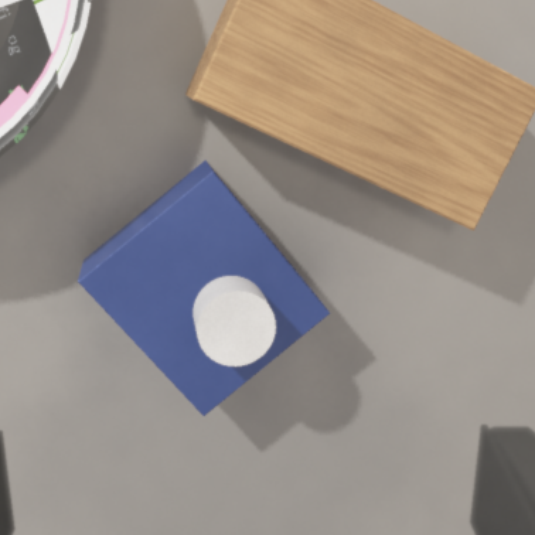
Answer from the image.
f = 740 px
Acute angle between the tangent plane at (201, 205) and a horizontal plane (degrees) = 0
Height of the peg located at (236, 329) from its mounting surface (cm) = 1.8
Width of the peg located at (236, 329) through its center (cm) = 2.6
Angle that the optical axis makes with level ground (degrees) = 72
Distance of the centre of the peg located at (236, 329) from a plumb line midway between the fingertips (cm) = 3.9
